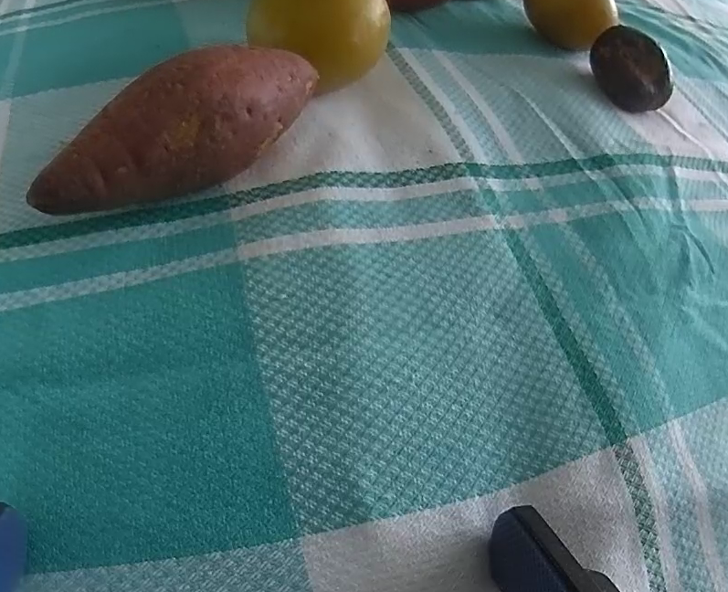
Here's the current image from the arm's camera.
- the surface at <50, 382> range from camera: 12 centimeters
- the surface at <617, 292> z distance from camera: 16 centimeters
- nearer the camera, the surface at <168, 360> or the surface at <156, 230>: the surface at <168, 360>
